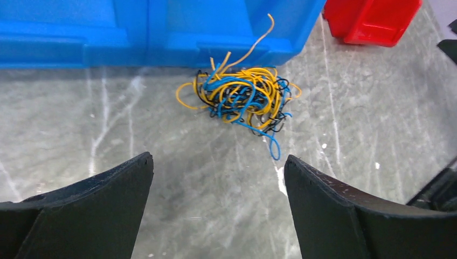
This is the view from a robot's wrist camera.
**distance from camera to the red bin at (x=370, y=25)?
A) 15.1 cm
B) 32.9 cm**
B

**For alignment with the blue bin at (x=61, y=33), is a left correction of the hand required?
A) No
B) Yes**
B

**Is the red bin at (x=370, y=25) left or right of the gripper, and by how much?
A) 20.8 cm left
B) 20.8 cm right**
B

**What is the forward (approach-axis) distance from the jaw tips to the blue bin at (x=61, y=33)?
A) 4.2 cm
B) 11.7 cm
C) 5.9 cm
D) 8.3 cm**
C

